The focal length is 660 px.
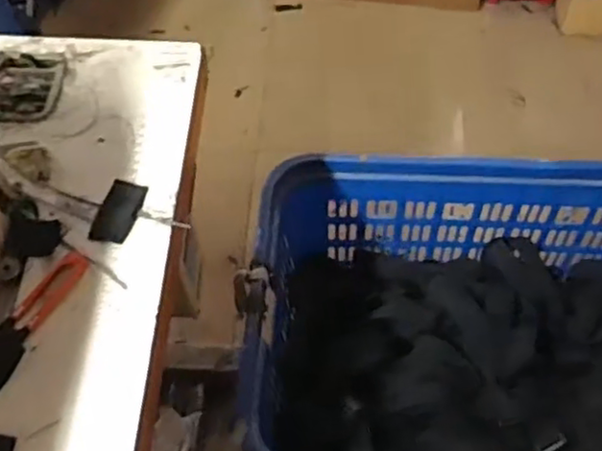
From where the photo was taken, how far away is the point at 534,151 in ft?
5.117

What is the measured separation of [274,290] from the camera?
841mm

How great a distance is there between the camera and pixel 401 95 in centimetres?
155.1

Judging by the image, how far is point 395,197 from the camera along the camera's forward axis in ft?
3.084

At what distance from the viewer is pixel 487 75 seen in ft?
5.192

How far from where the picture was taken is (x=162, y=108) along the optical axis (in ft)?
2.069

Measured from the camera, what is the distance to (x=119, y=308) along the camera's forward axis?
1.721 ft

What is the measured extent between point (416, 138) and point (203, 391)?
0.739 meters

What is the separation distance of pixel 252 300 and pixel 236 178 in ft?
2.230

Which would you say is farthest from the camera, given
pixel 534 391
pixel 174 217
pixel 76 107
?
pixel 534 391

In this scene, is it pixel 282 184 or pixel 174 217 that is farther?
pixel 282 184

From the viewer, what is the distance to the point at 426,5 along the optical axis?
1.660 metres

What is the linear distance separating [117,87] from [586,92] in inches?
48.06

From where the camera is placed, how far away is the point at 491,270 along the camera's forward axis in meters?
0.977

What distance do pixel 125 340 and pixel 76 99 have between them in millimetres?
251

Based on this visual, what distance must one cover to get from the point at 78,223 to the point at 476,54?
1.269m

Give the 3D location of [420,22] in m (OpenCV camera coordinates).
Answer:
(0.291, -0.491, 1.630)

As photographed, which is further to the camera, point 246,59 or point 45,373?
point 246,59

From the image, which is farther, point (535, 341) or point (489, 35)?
point (489, 35)

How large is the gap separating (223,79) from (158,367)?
3.994 feet

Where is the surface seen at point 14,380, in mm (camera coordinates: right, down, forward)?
(-206, 113, 494)

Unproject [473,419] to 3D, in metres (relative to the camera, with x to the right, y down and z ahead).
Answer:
(0.228, 0.256, 0.846)

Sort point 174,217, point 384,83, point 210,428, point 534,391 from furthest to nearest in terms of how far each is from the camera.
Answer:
1. point 384,83
2. point 210,428
3. point 534,391
4. point 174,217
